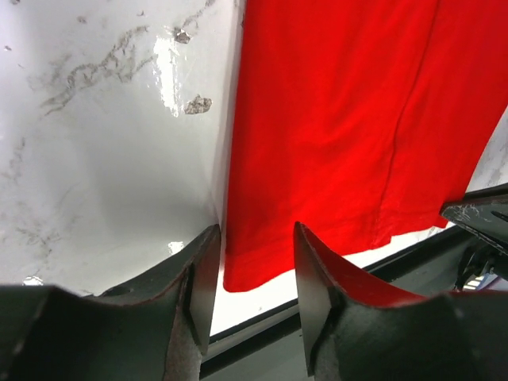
1. Looking at the image, is the small grey fleck located at <200, 105> situated on the gripper's left or right? Tell me briefly.
Left, no doubt.
2. Where's the red cloth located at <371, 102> relative to the claw, left or right? Tell me briefly.
Right!
3. How much more must the gripper move forward for its fingers to be level with the red cloth? Tell me briefly.
6.3 centimetres.
